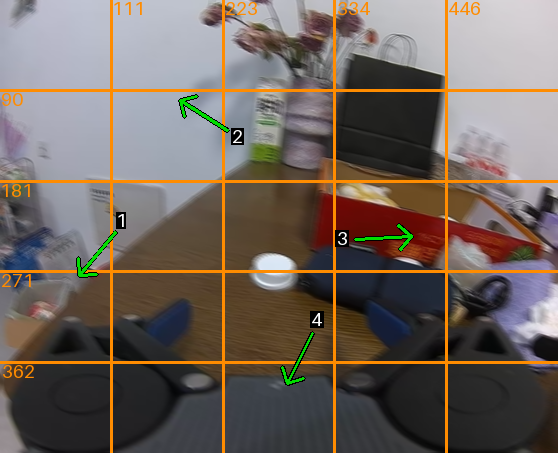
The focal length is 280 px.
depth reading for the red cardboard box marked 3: 11 inches
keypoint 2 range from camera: 33 inches
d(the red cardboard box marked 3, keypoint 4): 11 inches
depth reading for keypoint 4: 2 inches
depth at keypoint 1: 46 inches
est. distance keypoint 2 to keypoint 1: 41 inches
